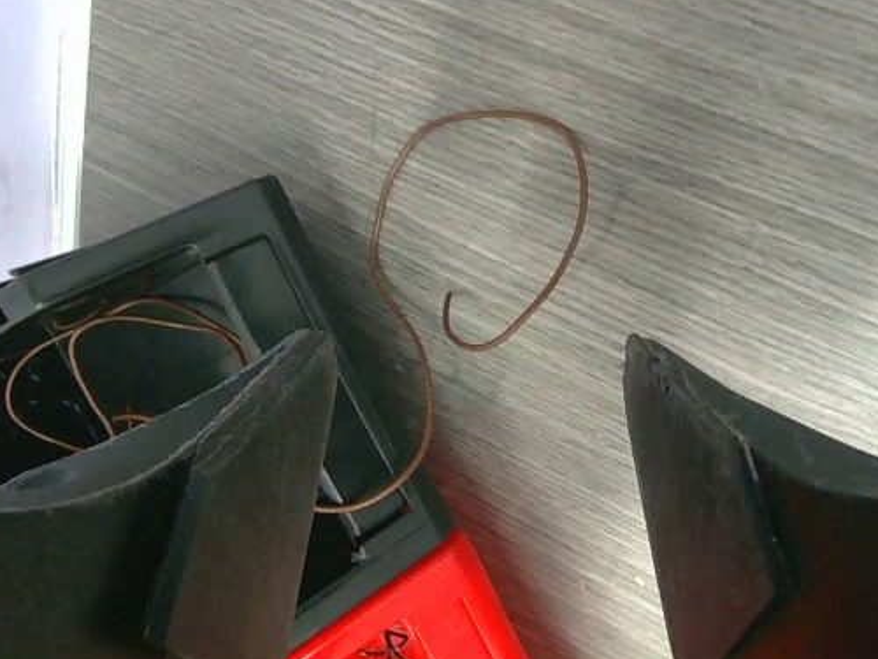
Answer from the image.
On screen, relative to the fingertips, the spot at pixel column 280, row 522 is lower.
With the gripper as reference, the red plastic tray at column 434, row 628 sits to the left.
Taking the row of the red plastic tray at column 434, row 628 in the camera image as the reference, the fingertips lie above it.
